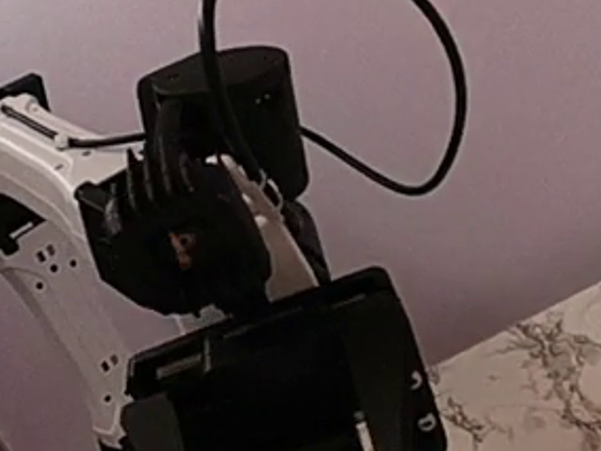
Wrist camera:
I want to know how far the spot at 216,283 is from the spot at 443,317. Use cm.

69.1

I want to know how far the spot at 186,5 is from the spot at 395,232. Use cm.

35.9

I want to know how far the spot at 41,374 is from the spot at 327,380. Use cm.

68.3

